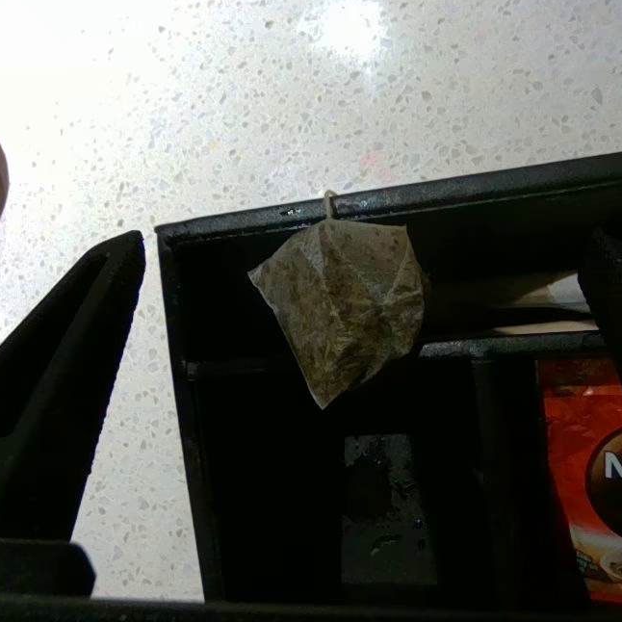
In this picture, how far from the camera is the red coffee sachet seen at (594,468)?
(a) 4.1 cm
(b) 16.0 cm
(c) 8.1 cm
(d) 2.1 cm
b

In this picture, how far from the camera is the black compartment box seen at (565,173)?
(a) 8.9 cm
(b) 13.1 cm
b

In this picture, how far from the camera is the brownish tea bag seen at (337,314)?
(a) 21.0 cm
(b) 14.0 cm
b

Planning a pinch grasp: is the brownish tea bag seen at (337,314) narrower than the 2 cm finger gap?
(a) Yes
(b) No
b

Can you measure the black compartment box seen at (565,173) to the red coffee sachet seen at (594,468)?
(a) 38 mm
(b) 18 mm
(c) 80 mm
c

